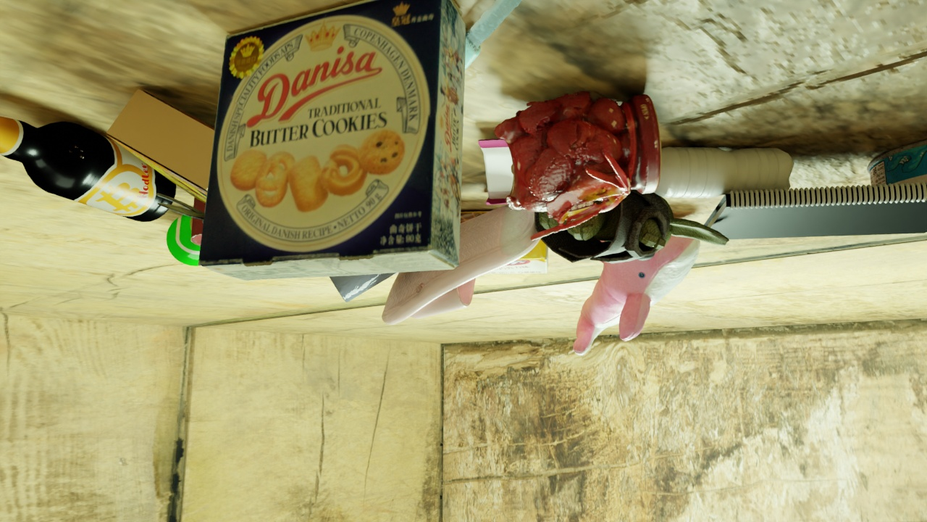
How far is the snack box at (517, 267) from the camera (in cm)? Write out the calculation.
Opposite edges: (461, 222), (548, 270)
Real size ~ 12.5 cm
Apparent size = sqrt((548 - 461)**2 + (270 - 222)**2) = 99 px
Focal length ~ 660 px
Depth = focal length * real size / apparent size = 660 * 12.5 / 99 = 83.3 cm
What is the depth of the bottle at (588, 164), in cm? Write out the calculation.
Opposite edges: (495, 134), (659, 135)
Real size ~ 11.7 cm
Apparent size = sqrt((659 - 495)**2 + (135 - 134)**2) = 164 px
Depth = focal length * real size / apparent size = 660 * 11.7 / 164 = 47.1 cm
